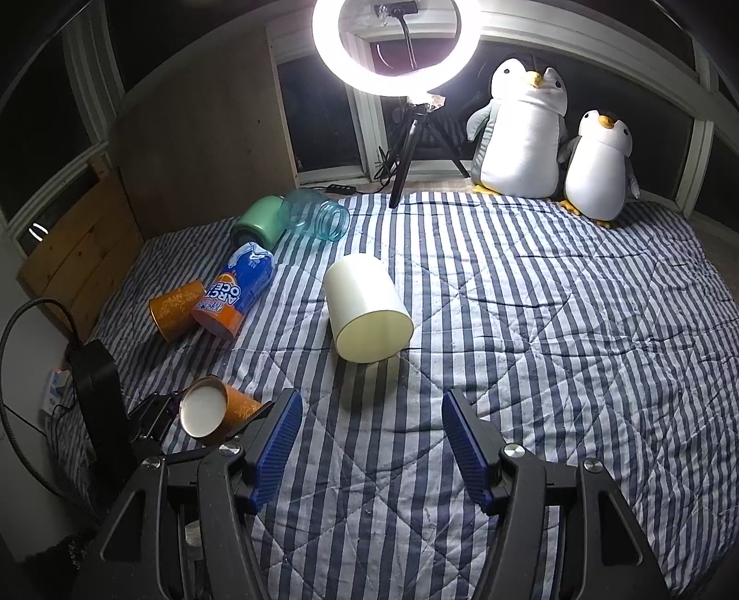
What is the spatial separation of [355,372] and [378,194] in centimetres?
36.0

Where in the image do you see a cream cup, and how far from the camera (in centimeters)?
[365, 313], 24.6 centimeters

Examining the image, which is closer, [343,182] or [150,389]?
[150,389]

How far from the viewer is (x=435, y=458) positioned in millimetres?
227

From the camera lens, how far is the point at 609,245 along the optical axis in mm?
340

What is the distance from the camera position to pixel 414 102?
0.38 meters

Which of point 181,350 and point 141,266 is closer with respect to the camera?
point 181,350

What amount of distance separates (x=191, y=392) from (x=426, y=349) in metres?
0.23

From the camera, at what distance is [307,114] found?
0.52 m

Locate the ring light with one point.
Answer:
[385, 43]

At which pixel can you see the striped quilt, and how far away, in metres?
(554, 322), 0.285 metres

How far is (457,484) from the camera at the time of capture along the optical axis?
209mm

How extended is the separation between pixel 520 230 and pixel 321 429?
40.4 centimetres

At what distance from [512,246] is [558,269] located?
0.256 feet

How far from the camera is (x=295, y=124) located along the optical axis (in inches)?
21.43

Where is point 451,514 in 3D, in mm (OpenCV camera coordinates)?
(68, 165, 193)

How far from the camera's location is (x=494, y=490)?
0.06 metres

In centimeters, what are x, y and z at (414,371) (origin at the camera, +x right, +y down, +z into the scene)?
(4.3, 5.3, 28.4)

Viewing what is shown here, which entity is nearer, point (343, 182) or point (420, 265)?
point (420, 265)

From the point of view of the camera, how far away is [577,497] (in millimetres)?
53
